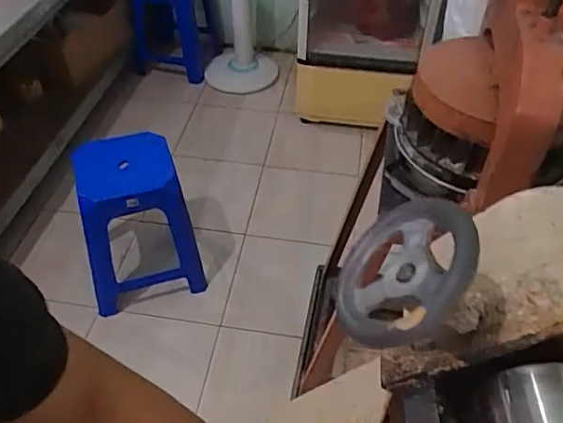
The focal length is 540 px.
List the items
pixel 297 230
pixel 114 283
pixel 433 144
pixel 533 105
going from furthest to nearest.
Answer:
pixel 297 230 → pixel 114 283 → pixel 433 144 → pixel 533 105

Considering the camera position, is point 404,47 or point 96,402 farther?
point 404,47

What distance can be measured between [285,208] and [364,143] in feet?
1.520

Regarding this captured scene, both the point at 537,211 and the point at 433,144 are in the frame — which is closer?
the point at 537,211

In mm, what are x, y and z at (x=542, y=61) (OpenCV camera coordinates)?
(356, -205, 742)

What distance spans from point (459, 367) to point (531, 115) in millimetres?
465

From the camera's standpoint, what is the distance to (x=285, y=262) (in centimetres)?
195.6

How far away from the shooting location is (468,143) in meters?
0.896

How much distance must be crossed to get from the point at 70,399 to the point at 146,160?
1.271 m

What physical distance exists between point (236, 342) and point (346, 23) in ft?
5.172

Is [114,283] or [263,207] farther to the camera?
[263,207]

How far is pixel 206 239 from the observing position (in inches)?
78.18

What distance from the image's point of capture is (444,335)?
17.96 inches

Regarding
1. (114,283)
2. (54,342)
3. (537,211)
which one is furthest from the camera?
(114,283)

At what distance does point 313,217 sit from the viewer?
2101 mm

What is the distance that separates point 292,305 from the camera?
182.2 centimetres

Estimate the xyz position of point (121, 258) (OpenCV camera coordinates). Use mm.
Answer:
(-616, 181, 2067)

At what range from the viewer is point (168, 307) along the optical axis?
1782 millimetres

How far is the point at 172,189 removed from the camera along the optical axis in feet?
5.282

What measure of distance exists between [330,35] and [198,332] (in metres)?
1.575

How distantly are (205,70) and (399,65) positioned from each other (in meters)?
1.065

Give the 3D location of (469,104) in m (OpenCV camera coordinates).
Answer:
(0.328, -0.186, 0.948)

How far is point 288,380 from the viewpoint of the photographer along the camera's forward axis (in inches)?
64.08
